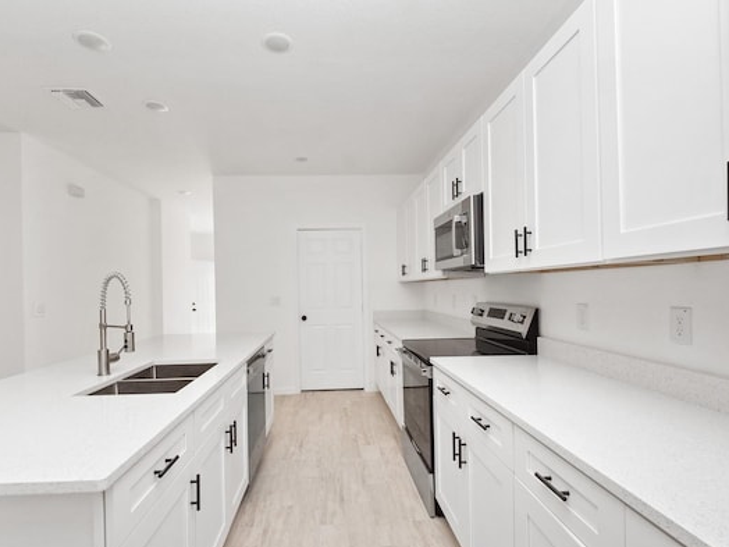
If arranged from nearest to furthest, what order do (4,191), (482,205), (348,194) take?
1. (482,205)
2. (4,191)
3. (348,194)

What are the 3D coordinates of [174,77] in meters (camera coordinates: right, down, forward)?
(-1.24, -1.27, 2.72)

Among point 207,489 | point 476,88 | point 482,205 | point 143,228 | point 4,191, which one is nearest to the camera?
point 207,489

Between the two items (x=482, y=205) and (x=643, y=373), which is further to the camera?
(x=482, y=205)

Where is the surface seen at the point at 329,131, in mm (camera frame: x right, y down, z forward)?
(-321, -1249, 3728)

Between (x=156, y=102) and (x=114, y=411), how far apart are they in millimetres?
2569

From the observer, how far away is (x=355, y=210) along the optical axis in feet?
16.9

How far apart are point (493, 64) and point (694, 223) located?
211cm

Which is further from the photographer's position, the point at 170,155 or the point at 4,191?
the point at 170,155

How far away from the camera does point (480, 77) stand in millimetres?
2842

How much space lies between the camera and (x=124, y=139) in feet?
12.6

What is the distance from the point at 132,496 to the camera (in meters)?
0.98

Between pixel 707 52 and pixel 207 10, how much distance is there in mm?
2065

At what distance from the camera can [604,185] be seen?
1.26m

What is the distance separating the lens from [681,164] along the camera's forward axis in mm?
984

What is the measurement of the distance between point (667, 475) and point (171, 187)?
5999mm

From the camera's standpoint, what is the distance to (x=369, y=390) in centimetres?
497

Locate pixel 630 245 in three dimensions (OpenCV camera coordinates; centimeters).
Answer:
(71, -7, 115)

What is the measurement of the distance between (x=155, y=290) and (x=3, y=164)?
2.90 meters

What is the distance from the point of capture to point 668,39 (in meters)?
1.02

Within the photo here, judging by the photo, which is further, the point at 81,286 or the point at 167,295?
the point at 167,295

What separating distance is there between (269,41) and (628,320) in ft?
7.37

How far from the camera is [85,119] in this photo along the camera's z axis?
3.38 m
